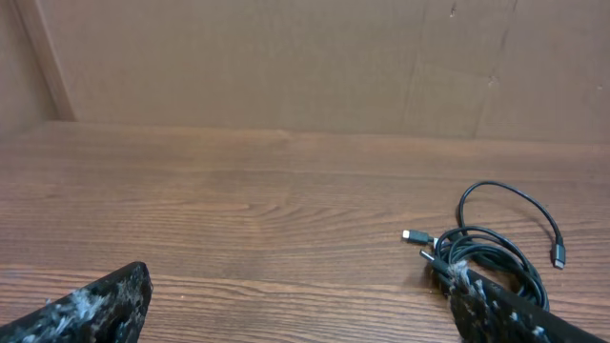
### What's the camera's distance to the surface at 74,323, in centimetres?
6.5 cm

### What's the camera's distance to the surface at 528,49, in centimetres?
53.3 cm

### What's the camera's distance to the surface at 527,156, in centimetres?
54.3 cm

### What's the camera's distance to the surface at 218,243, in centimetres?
34.4 cm

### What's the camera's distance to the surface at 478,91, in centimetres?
57.2 cm

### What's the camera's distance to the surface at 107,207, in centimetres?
39.7 cm

